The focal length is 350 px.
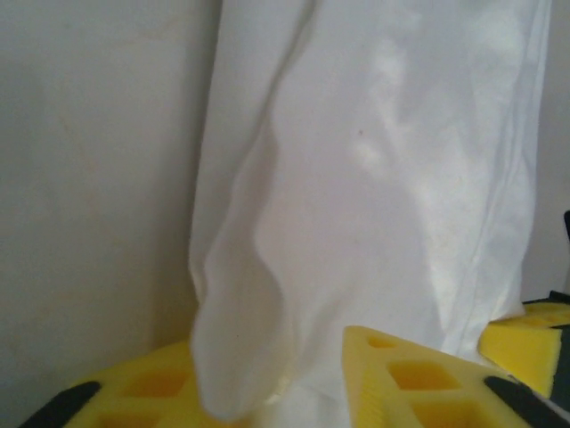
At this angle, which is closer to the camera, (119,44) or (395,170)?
(119,44)

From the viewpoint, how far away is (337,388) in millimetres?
120

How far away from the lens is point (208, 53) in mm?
76

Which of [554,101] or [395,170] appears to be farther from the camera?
[554,101]

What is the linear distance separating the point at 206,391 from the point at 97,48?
0.065 m

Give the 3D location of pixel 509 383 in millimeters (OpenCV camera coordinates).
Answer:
(40, 30, 62)

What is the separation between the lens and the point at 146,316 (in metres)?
0.078

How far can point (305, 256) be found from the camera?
0.106 metres

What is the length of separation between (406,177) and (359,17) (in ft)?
0.192

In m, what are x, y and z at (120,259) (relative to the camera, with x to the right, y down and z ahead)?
(-0.034, 0.010, 0.072)

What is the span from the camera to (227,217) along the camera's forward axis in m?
0.086

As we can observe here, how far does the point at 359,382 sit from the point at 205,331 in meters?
0.036

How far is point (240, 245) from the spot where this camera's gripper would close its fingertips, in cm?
3.0

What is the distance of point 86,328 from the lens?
6.9 cm

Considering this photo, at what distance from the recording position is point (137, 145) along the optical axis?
0.069m

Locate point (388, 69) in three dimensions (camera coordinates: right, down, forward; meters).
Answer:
(0.034, -0.048, 0.116)

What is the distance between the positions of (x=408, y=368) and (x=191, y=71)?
0.077 m

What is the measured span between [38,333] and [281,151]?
0.065 metres

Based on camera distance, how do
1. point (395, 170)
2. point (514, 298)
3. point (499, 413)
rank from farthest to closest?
1. point (514, 298)
2. point (395, 170)
3. point (499, 413)

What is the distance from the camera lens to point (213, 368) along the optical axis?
0.071 metres

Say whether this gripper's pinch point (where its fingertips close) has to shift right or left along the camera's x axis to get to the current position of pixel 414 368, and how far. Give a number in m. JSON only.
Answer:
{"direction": "right", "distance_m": 0.025}

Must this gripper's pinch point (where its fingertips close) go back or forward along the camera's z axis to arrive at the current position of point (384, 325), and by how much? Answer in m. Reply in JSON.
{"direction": "forward", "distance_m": 0.045}

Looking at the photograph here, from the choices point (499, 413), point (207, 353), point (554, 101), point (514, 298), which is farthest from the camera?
point (554, 101)

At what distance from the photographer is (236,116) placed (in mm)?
83

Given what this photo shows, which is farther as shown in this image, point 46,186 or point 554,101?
point 554,101

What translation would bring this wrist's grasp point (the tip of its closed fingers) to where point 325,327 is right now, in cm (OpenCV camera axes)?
(1.2, 0.2, 2.1)

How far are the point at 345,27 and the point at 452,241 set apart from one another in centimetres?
11.2
